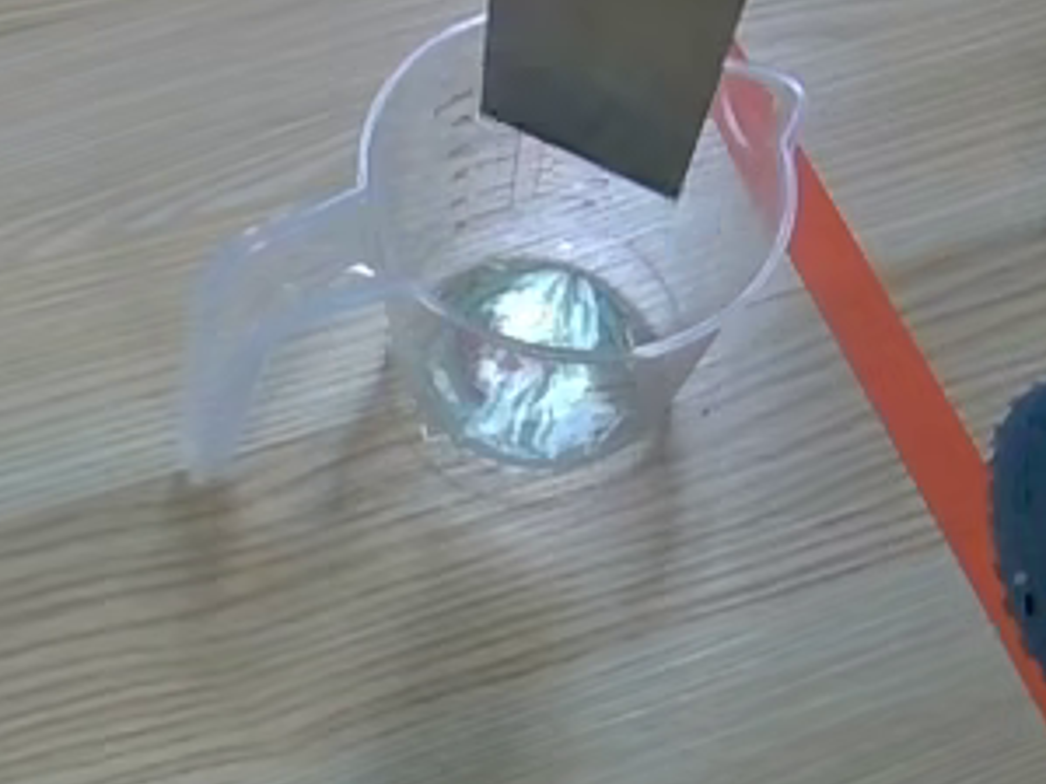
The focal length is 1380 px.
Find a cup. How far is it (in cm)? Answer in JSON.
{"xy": [550, 295], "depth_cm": 37.8}
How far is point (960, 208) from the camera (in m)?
0.390
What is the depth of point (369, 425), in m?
0.364
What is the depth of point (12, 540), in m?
0.352
